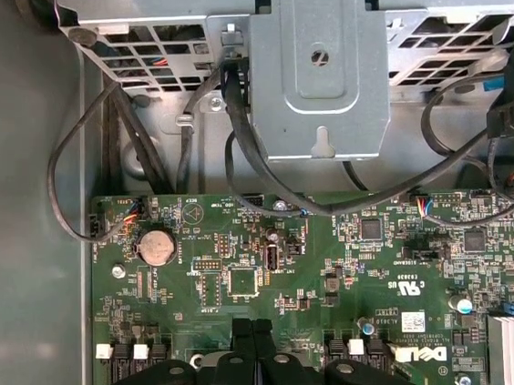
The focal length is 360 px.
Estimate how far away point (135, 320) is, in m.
0.21
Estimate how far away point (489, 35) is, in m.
0.15
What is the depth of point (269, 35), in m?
0.13
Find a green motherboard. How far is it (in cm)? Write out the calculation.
Location: (392, 280)
Opposite edges: (93, 284), (510, 303)
Apparent size = sqrt((510 - 93)**2 + (303 - 284)**2) = 417 px
Real size ~ 23.6 cm
Depth = focal length * real size / apparent size = 360 * 23.6 / 417 = 20.4 cm
